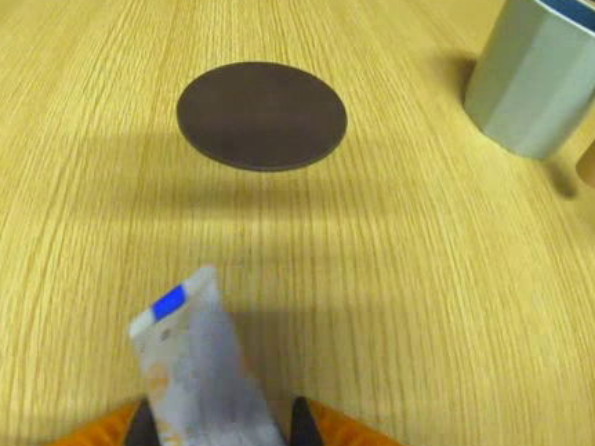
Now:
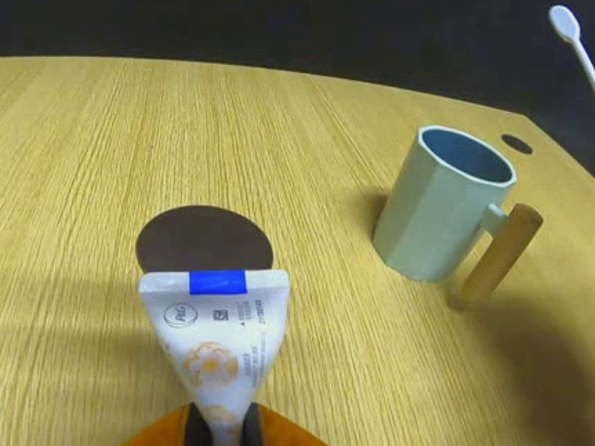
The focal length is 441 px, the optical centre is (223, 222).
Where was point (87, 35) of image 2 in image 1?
out of view
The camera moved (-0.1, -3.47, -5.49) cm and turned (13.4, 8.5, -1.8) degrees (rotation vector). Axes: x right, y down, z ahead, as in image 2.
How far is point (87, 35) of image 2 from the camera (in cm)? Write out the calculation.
In image 1: out of view, so can't triangulate
Depth by eye ≈ 49.3 cm
